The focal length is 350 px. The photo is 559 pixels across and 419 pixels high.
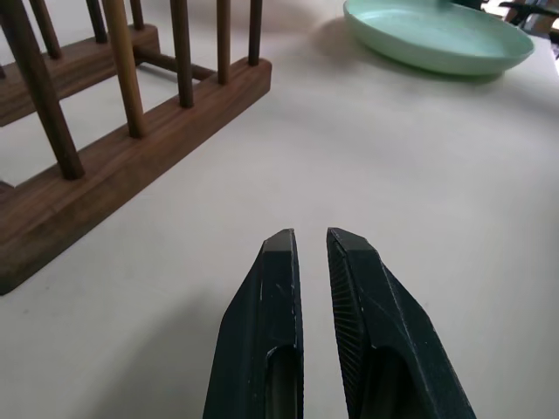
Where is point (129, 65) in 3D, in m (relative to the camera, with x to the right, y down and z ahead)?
(-0.067, -0.064, 0.151)

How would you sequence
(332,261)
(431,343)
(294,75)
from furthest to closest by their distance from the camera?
(294,75) > (332,261) > (431,343)

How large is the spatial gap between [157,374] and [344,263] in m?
0.077

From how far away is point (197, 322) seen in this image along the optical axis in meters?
0.127

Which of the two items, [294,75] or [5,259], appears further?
[294,75]

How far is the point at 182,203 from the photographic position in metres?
0.170

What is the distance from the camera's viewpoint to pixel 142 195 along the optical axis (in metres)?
0.171

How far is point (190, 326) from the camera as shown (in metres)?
0.125

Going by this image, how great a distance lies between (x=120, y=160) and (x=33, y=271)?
0.059m

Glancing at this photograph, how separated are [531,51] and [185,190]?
345 mm

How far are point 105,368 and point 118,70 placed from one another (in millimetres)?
122

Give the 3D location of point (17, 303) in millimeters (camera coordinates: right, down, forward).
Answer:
(-95, 34, 124)

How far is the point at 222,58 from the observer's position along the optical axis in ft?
0.689

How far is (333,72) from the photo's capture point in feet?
0.986

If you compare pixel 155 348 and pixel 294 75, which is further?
pixel 294 75

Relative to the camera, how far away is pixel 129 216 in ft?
0.523

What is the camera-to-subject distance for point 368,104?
266 millimetres

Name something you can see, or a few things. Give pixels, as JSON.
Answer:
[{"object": "green plate", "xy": [437, 39]}]
